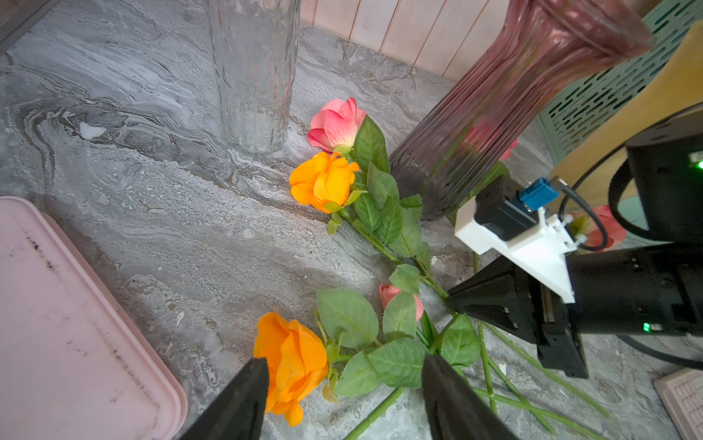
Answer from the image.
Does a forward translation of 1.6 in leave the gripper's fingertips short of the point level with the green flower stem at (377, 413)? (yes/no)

yes

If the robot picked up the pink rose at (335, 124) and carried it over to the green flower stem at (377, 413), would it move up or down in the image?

down

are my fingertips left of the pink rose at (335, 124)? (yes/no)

no

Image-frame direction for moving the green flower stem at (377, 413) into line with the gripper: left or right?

left

